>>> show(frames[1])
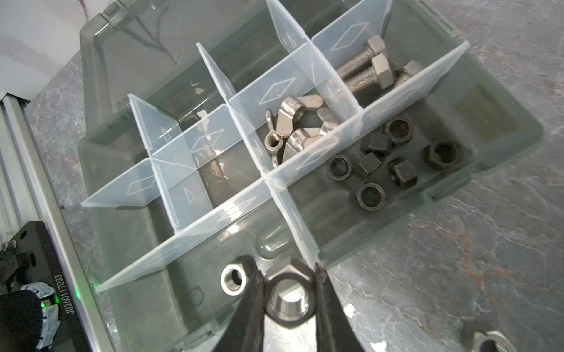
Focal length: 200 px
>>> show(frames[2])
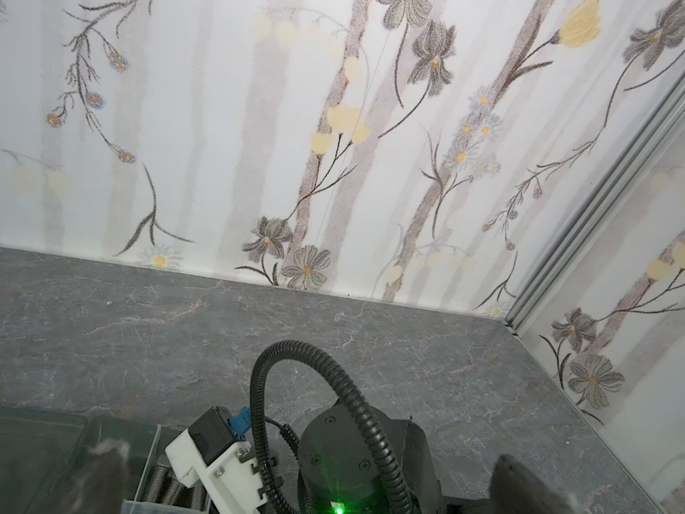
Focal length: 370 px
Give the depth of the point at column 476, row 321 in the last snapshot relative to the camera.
91.7 centimeters
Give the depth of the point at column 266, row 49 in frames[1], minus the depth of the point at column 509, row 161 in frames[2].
-57.9 centimeters
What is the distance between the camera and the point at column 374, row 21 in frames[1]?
16.0 centimeters
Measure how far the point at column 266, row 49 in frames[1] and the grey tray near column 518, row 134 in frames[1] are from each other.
20.8 centimeters
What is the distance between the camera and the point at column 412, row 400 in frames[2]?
61.7 centimeters
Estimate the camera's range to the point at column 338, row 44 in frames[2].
57.2 centimeters
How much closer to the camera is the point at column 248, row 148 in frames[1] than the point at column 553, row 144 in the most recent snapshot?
66.2 centimeters
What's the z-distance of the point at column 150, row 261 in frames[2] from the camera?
64.5 centimeters
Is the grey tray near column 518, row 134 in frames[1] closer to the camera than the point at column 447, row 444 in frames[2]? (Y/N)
Y
